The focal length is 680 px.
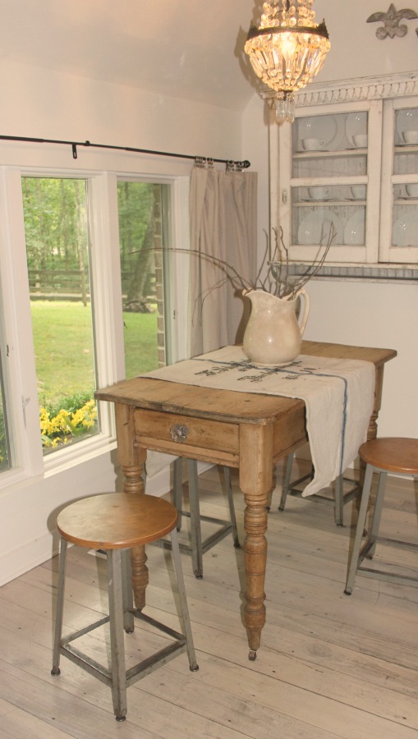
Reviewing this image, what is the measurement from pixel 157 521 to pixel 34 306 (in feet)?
4.54

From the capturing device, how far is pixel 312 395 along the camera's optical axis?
2.35 meters

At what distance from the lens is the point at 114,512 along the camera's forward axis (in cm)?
216

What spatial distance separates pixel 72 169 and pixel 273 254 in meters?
1.47

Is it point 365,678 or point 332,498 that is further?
point 332,498

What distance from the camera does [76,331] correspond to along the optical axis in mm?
3381

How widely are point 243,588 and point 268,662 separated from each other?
473 mm

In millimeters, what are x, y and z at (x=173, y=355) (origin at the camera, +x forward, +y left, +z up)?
(4004, 207, 80)

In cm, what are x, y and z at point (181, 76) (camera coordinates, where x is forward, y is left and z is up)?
(354, 14, 152)

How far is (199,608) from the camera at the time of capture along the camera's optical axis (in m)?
2.71

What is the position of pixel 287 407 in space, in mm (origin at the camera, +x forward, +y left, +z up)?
(2252, -260, -126)

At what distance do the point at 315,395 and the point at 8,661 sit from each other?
143 centimetres

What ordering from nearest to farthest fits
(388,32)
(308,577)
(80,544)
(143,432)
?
(80,544) < (143,432) < (308,577) < (388,32)

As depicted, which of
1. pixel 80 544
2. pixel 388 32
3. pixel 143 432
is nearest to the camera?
pixel 80 544

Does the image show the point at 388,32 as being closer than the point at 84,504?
No

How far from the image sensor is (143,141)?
3.42m

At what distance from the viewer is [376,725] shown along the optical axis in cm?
208

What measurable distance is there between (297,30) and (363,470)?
1.89 metres

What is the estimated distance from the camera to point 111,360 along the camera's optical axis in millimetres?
3486

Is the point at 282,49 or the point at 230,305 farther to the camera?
the point at 230,305

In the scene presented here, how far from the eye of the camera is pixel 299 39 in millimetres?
2232

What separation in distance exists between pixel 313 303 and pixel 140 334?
113 cm

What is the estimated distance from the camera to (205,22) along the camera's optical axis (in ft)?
11.0
